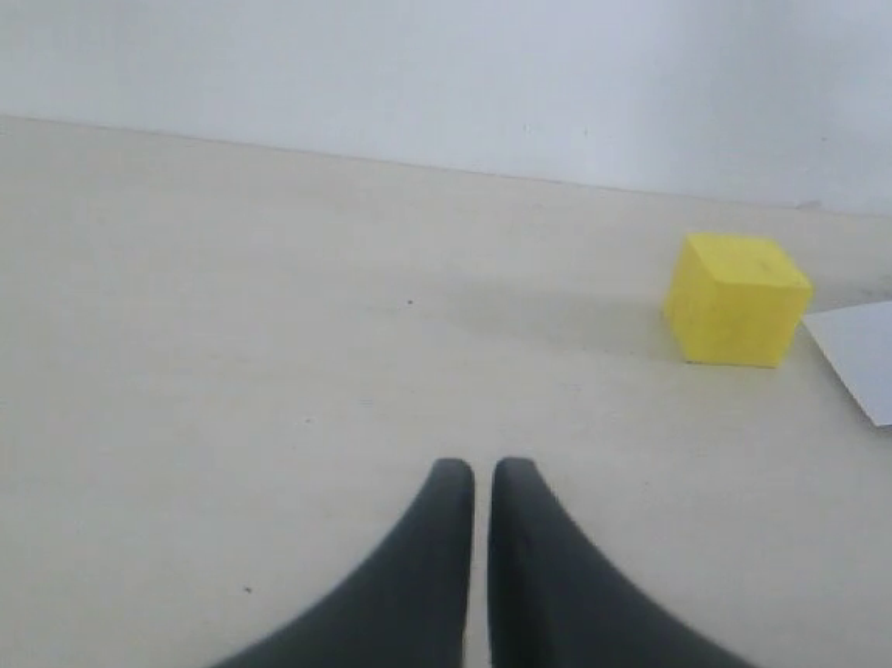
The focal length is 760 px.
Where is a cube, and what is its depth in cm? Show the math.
Pixel: (739, 293)
Endpoints: (668, 294), (804, 306)
Apparent span = sqrt((804 - 668)**2 + (306 - 294)**2) = 137 px
Physical span ~ 8.6 cm
Distance from the camera = focal length * physical span / apparent span = 760 * 8.6 / 137 = 47.7 cm
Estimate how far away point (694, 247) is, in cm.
48.4
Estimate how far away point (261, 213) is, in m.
0.570
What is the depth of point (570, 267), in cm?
56.6
